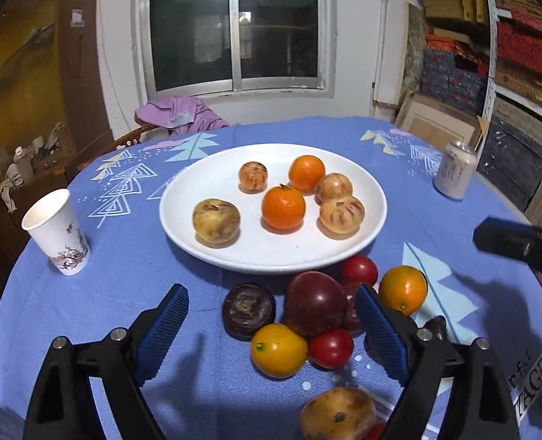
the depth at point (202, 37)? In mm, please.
1027 mm
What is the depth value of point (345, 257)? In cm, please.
17.1 cm
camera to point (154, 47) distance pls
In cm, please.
99.2 cm
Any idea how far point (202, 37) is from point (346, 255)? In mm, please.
1490 mm
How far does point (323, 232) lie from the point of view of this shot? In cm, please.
23.5 cm
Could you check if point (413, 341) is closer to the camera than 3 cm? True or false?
false
